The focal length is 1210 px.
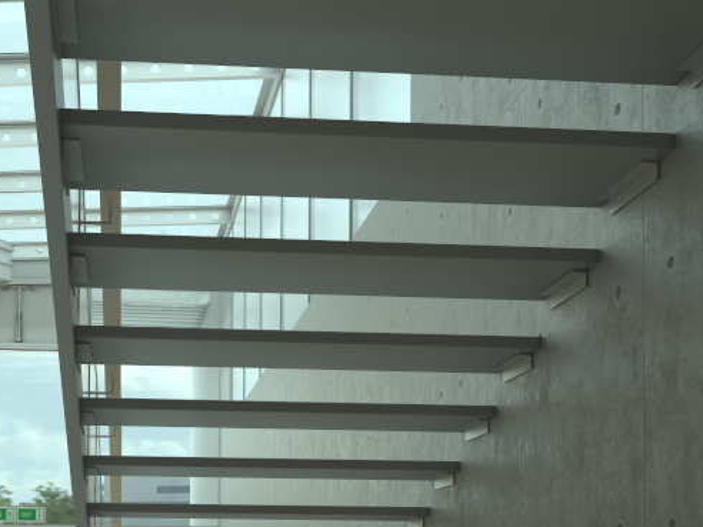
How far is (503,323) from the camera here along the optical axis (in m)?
4.50

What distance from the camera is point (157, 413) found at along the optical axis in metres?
4.37

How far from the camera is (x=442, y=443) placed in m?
5.21

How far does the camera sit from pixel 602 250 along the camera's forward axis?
3643 millimetres

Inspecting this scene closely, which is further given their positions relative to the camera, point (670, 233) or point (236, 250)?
point (236, 250)

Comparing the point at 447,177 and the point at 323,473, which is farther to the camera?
the point at 323,473

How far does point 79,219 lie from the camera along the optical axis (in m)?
4.68

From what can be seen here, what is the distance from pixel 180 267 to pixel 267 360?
715 mm

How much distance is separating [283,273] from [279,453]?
7077mm

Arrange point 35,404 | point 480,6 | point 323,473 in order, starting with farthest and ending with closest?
1. point 35,404
2. point 323,473
3. point 480,6

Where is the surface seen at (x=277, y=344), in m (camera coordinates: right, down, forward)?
(-0.24, 0.26, 3.97)

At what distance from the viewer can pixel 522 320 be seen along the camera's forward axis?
4296 millimetres

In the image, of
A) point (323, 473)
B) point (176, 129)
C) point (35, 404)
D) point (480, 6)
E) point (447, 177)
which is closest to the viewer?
point (480, 6)

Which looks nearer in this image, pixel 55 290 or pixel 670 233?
pixel 670 233

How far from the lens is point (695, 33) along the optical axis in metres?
2.99

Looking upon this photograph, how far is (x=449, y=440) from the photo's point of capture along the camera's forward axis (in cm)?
511

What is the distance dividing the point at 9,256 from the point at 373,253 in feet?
48.9

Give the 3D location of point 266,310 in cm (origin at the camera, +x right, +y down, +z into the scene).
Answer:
(-85, 47, 1230)

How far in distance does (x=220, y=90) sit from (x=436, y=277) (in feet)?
29.6

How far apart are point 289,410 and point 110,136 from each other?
1.60 metres

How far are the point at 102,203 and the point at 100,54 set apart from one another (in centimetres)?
175

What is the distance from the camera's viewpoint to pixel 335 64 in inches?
122

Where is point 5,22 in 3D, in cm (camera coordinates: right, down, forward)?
(-289, -197, 1052)
